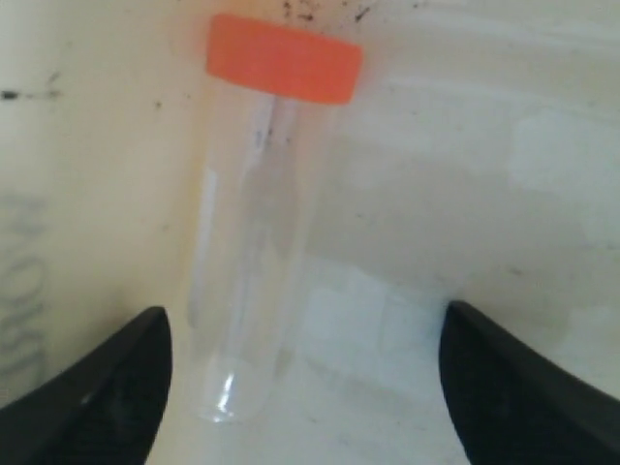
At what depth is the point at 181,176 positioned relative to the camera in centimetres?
11.2

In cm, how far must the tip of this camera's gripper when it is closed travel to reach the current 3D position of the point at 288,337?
2.1

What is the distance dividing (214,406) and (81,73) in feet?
0.372

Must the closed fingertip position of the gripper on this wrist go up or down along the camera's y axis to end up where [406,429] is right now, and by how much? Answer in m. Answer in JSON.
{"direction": "down", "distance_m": 0.030}

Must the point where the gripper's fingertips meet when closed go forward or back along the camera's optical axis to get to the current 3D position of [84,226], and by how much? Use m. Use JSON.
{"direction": "back", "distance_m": 0.033}

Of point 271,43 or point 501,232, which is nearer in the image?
point 271,43

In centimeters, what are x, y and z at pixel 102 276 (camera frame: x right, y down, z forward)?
(-4.1, 1.3, 9.7)

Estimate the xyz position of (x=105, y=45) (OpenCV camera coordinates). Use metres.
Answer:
(-0.032, -0.027, 0.077)

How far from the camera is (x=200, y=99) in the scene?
10.7 centimetres

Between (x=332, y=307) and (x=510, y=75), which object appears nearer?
(x=510, y=75)

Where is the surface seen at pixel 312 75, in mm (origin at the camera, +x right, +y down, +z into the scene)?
(1, -28, 98)

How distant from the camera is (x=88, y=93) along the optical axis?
0.078 metres

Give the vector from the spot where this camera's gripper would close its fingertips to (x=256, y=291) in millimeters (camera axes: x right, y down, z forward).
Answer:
(-14, -9, 18)

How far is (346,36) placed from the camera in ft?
0.374

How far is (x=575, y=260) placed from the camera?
0.113 meters

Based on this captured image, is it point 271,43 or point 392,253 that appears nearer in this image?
point 271,43

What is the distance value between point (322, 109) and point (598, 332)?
8.6cm

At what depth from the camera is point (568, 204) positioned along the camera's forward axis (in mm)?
110

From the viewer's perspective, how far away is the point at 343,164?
0.402ft

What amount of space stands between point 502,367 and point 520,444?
0.042ft

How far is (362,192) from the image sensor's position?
0.404 ft

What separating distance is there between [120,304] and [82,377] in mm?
26

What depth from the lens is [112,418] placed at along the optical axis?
0.286ft

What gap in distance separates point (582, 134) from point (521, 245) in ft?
0.093

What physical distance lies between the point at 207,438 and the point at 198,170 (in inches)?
3.69
